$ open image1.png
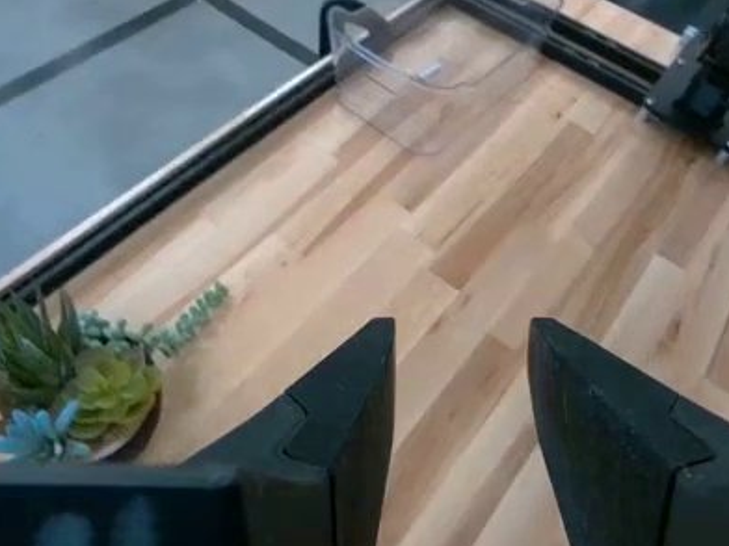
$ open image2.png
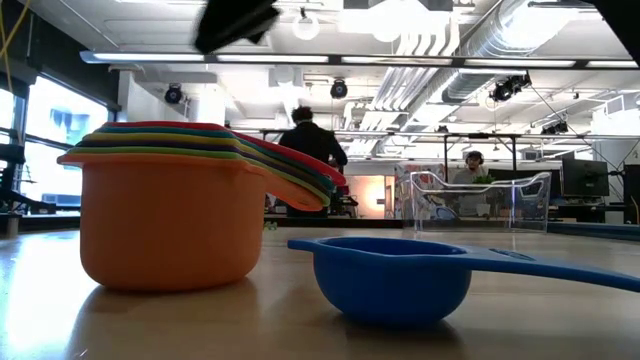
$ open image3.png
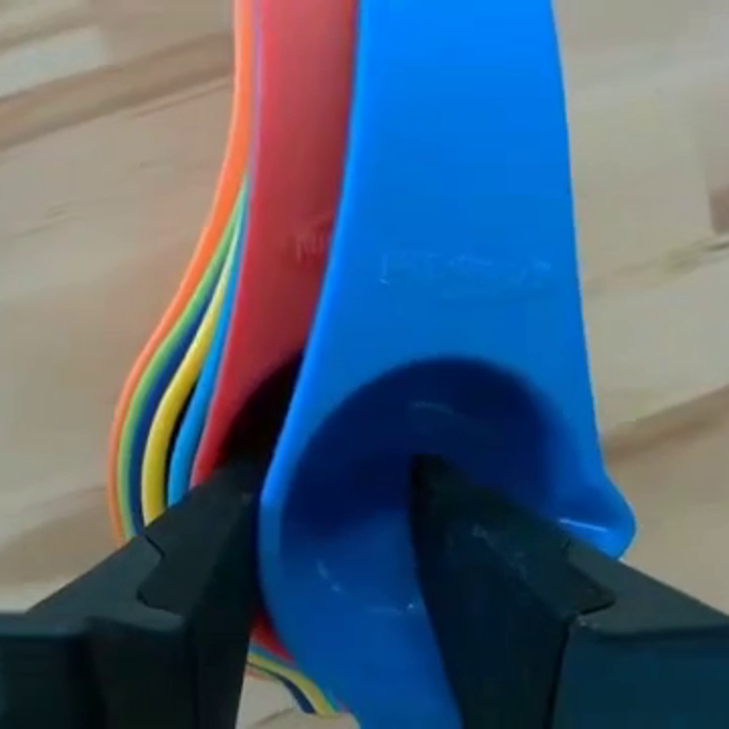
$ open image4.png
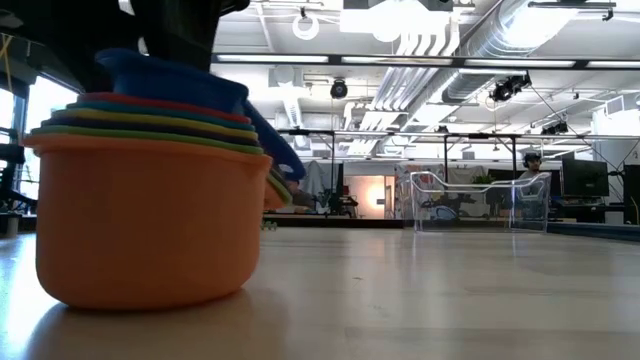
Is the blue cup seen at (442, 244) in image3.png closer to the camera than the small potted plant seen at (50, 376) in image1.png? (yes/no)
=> Yes
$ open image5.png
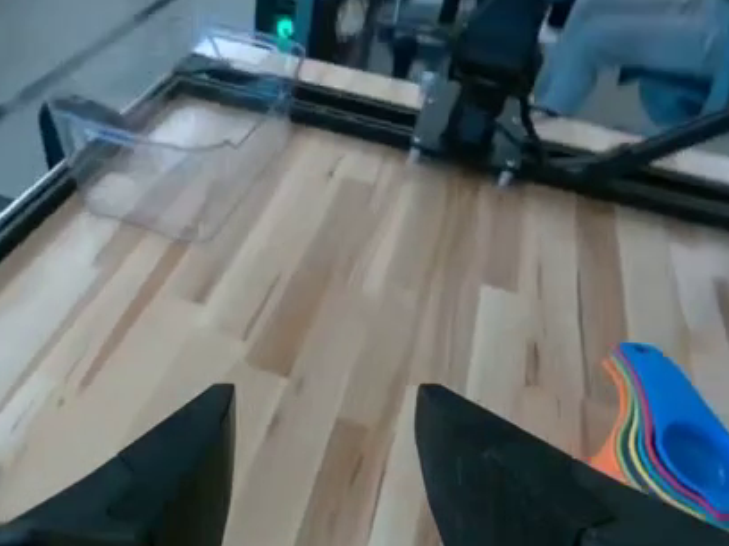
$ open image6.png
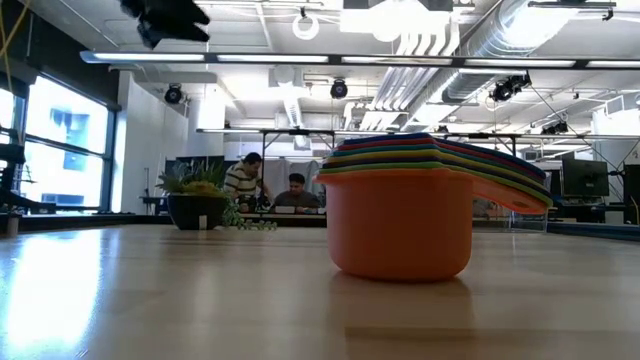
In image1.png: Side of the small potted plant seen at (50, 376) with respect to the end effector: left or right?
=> Left
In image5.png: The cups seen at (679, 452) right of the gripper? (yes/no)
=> Yes
